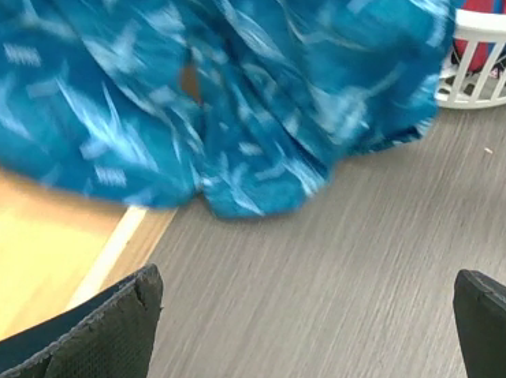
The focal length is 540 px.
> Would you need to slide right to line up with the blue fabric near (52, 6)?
no
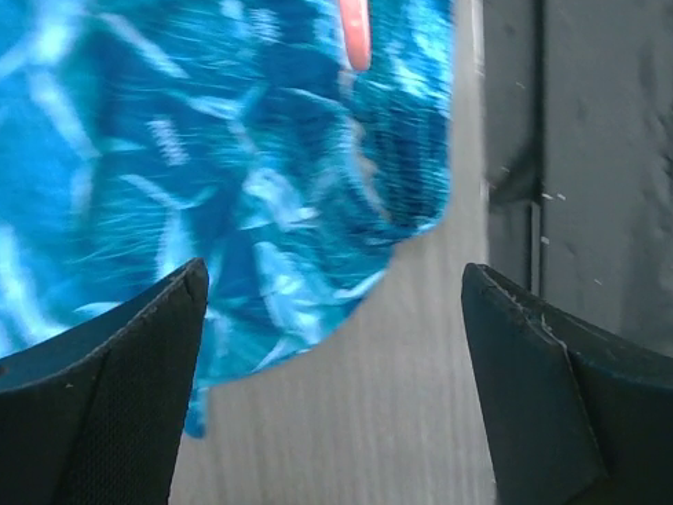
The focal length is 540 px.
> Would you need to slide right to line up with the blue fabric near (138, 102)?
no
